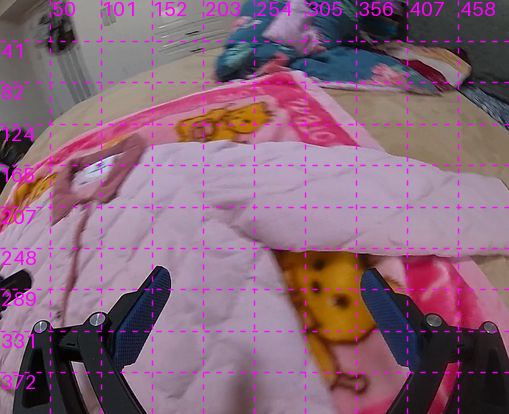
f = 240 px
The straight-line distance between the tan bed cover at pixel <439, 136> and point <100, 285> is 25.6 inches.
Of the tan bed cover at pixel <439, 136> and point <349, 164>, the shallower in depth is point <349, 164>.
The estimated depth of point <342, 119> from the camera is 16.7 inches.
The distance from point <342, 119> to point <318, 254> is 12.3 inches.
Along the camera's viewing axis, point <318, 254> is 9.3 inches out.
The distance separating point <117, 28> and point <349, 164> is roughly 104.8 inches.
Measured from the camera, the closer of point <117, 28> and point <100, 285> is point <100, 285>.
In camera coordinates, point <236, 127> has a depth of 17.7 inches.
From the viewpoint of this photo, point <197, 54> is 51.8 inches away.
